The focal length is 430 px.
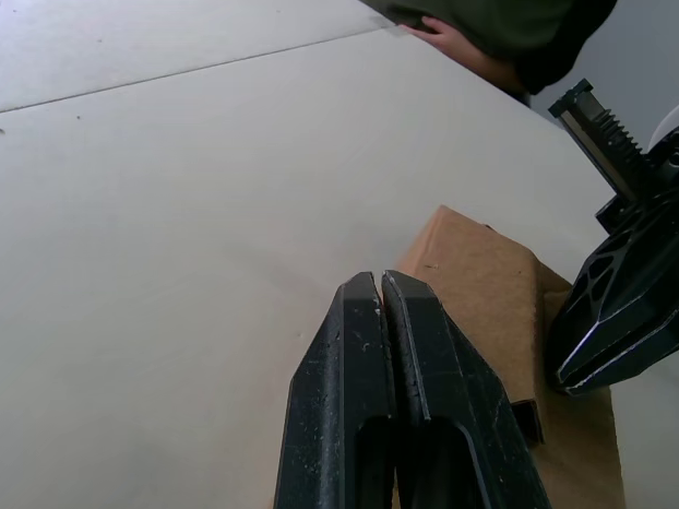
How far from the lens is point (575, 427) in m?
0.110

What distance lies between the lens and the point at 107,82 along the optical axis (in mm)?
226

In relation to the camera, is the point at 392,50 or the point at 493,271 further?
the point at 392,50

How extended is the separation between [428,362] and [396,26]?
0.615 m

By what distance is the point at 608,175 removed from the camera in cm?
15.3

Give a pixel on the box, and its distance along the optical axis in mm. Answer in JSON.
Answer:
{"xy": [478, 281], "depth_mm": 121}

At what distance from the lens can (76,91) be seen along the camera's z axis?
8.32 inches

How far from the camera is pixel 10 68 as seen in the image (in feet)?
0.668

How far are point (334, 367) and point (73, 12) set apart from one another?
0.998 feet

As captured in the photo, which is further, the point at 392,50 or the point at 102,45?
the point at 392,50

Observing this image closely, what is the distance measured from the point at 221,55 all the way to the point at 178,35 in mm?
31

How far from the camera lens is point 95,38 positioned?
250mm

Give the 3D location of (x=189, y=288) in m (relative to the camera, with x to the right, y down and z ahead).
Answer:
(-0.055, 0.013, 0.158)

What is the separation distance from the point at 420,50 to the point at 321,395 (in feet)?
1.810

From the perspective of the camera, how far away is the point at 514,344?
107 millimetres

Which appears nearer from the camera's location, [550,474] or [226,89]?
[550,474]

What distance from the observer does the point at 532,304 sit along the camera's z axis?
0.118 m

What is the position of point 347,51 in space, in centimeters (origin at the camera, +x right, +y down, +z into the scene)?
(0.8, -19.1, 40.3)
